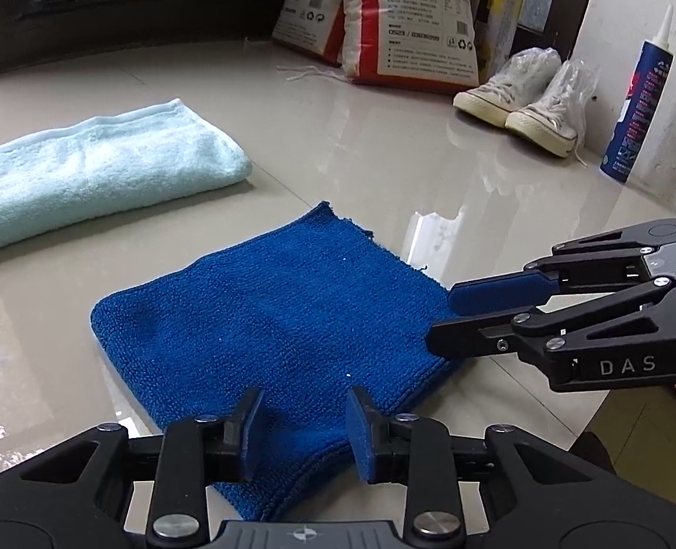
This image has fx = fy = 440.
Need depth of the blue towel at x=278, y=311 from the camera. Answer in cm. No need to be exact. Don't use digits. Twenty-one centimetres.
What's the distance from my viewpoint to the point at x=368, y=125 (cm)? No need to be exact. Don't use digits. Forty-nine centimetres.
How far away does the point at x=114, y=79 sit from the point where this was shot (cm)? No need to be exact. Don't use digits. Fifty-three centimetres.
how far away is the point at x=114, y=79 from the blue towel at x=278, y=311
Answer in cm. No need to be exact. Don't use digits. Fifty-two centimetres.
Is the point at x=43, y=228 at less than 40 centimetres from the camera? Yes.
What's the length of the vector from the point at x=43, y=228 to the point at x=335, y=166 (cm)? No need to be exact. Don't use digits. Twenty-four centimetres.
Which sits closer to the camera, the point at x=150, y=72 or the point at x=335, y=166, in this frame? The point at x=335, y=166.
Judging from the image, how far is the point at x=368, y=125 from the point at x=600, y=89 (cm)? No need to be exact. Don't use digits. Forty-five centimetres.
